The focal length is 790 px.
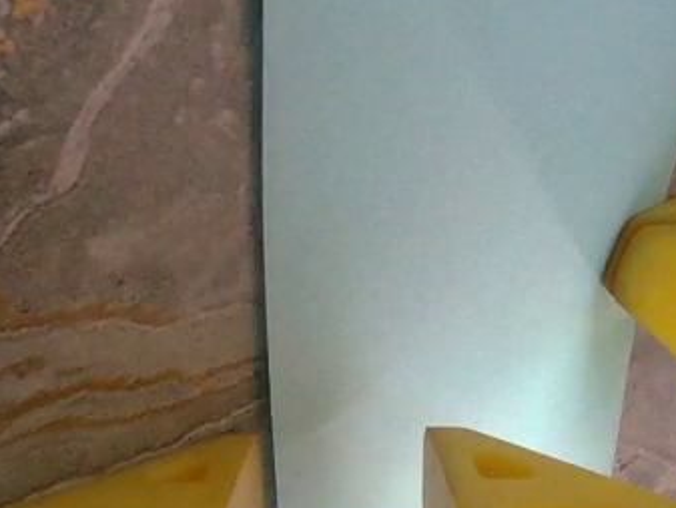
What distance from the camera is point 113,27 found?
0.197ft

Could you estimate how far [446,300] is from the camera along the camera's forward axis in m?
0.112

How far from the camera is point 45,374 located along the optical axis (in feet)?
0.228

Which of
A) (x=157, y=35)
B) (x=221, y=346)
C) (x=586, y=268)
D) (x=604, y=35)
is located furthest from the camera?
(x=586, y=268)

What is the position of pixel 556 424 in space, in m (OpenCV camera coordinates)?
(0.044, 0.034, 0.162)

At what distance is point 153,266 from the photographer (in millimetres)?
73

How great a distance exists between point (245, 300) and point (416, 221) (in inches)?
1.05

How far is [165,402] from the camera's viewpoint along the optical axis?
0.082 metres

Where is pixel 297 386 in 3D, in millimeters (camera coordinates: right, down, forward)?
(-5, 16, 96)

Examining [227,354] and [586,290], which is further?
[586,290]

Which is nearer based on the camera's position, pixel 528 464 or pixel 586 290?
pixel 528 464

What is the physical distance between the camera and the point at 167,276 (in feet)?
0.245

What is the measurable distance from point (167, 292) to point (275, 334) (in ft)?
0.057

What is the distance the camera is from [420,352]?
4.44 inches

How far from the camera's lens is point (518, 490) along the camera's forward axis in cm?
7.6

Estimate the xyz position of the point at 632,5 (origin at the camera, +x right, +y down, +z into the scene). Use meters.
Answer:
(0.045, -0.038, 0.116)

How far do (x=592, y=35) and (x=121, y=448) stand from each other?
0.084m

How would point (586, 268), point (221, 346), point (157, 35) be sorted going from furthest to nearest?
1. point (586, 268)
2. point (221, 346)
3. point (157, 35)

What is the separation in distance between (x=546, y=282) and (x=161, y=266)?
0.079m

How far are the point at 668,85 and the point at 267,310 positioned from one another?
9.0 centimetres

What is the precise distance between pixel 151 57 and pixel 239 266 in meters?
0.025

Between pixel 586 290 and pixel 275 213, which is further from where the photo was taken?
pixel 586 290

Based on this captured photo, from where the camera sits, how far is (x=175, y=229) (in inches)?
2.87
